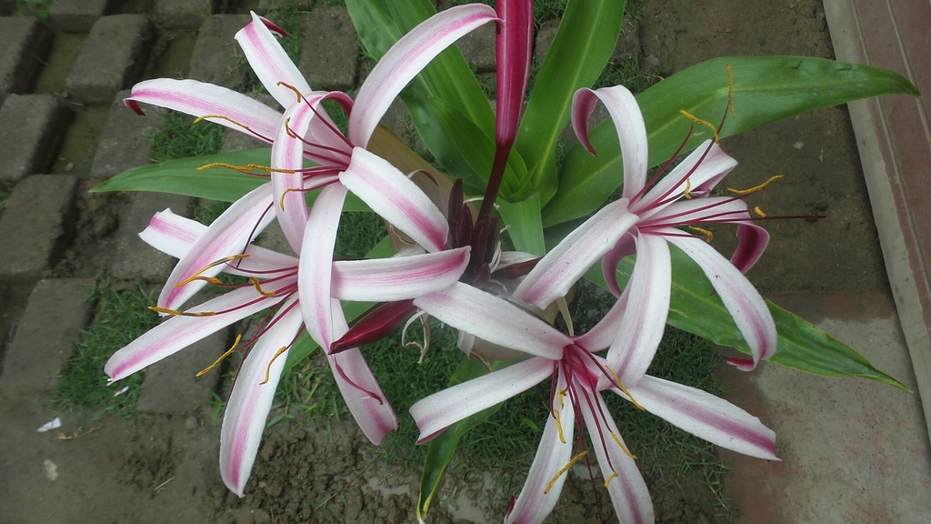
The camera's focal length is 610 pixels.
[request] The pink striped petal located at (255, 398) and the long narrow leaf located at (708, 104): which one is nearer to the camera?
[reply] The pink striped petal.
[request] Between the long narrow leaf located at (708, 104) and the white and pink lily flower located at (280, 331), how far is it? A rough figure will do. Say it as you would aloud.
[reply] Four hundred eleven millimetres.
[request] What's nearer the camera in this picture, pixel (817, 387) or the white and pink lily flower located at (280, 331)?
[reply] The white and pink lily flower located at (280, 331).
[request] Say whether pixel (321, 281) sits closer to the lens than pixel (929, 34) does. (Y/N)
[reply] Y.
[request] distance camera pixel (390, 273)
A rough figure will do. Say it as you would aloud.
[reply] Three hundred forty-seven millimetres.
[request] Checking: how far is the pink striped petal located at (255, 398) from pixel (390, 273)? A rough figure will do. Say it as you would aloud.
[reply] One hundred forty-nine millimetres.
